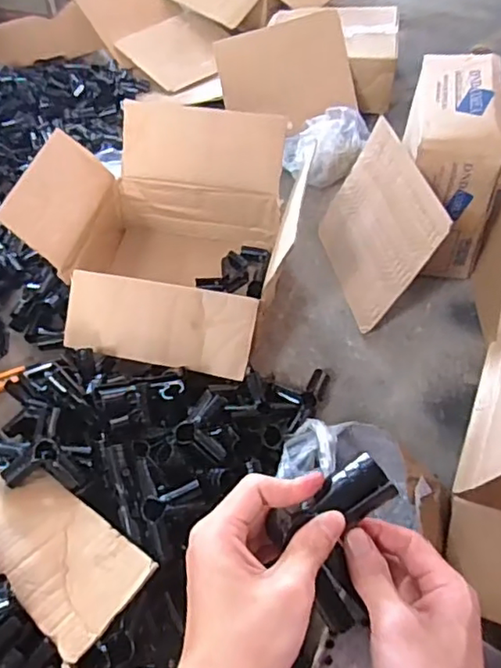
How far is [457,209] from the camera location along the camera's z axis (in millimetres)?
1033

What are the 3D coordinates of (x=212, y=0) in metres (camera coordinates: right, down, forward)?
(-0.115, -0.993, 1.789)

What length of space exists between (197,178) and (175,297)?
31.7 centimetres

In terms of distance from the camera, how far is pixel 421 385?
3.293 ft

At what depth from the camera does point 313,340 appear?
1078 mm

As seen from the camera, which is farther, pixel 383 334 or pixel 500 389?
pixel 383 334

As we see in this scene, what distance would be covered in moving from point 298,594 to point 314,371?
70.2 centimetres

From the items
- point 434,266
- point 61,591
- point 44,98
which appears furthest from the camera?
point 44,98

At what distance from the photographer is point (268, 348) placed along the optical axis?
3.469 feet

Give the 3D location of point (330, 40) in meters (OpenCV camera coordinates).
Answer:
(0.185, -0.694, 1.437)

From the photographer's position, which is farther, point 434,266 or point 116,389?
point 434,266

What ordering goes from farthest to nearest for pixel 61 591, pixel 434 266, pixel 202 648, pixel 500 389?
pixel 434 266
pixel 500 389
pixel 61 591
pixel 202 648

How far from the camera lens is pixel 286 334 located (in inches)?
42.72

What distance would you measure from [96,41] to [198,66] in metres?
0.335

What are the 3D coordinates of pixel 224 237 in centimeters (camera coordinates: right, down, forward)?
(-5.5, -19.6, 121.7)

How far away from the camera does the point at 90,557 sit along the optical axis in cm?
69.6

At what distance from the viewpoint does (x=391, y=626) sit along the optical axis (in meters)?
0.329

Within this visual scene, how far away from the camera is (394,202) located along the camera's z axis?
102.9 cm

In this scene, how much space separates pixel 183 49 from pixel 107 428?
131.3 centimetres

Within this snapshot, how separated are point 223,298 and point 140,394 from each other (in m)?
0.210

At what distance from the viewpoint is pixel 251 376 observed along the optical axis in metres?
0.939

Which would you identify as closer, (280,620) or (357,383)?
(280,620)

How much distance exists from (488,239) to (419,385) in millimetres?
341
